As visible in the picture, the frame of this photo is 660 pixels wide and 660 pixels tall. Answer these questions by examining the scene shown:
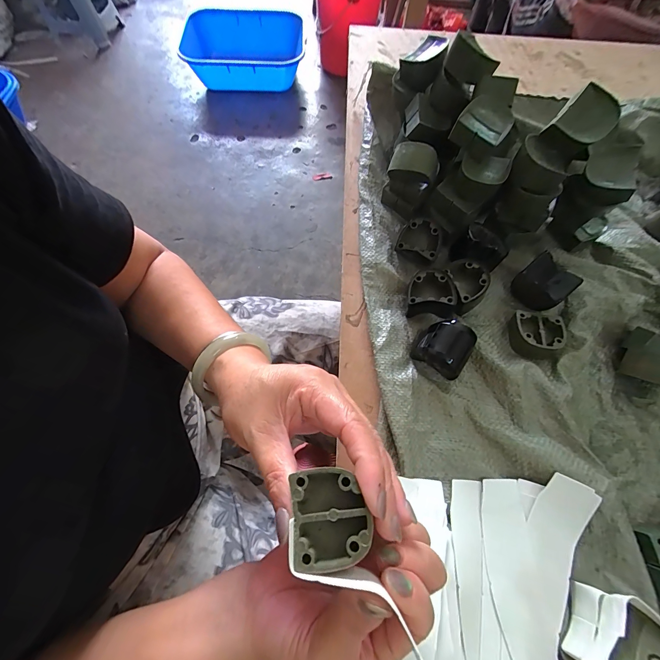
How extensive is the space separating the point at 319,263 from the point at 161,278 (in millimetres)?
929

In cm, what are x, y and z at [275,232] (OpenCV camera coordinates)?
(-21.9, -39.1, 126.4)

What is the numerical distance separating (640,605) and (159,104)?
2.228 meters

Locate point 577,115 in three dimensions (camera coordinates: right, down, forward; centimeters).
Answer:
(22.3, -19.3, 28.2)

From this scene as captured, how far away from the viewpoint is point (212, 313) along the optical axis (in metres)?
0.296

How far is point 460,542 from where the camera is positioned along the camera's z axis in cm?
24.2

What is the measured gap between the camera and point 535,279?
1.004 ft

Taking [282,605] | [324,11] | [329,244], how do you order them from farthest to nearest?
[324,11] → [329,244] → [282,605]

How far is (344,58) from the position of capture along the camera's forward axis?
59.80 inches

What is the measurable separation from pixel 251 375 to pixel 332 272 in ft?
3.208

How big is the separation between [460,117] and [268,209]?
1.126m

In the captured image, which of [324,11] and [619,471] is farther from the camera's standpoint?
[324,11]

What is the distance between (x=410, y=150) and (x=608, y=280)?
0.252m

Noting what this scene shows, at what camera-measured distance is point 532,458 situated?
0.853 feet

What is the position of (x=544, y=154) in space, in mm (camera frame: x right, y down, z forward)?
(211, -173, 309)

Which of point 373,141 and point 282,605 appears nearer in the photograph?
point 282,605

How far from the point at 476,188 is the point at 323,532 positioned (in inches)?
13.10

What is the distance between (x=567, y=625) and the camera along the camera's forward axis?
0.225m

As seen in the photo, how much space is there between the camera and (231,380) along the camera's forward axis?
222mm

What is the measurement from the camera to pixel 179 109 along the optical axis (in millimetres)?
1593

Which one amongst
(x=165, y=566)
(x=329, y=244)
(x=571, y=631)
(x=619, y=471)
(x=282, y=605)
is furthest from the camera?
(x=329, y=244)

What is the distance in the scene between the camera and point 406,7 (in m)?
1.746

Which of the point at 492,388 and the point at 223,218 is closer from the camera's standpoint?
the point at 492,388
